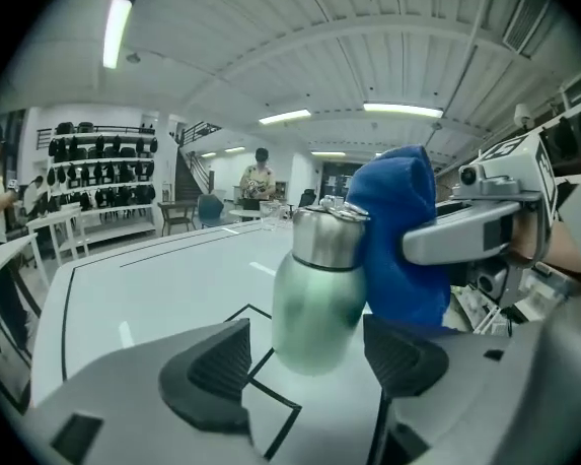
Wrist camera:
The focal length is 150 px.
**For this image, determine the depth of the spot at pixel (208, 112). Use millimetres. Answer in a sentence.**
Looking through the camera, the spot at pixel (208, 112) is about 3028 mm away.

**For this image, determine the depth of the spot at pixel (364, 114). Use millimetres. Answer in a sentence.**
Looking through the camera, the spot at pixel (364, 114) is about 2436 mm away.

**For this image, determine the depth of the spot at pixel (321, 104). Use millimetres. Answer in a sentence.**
Looking through the camera, the spot at pixel (321, 104) is about 2542 mm away.

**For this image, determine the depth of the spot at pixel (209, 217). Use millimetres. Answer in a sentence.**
Looking through the camera, the spot at pixel (209, 217) is about 2219 mm away.

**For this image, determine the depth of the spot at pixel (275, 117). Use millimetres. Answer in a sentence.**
Looking through the camera, the spot at pixel (275, 117) is about 2654 mm away.

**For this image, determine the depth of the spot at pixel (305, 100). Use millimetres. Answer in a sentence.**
Looking through the camera, the spot at pixel (305, 100) is about 2494 mm away.

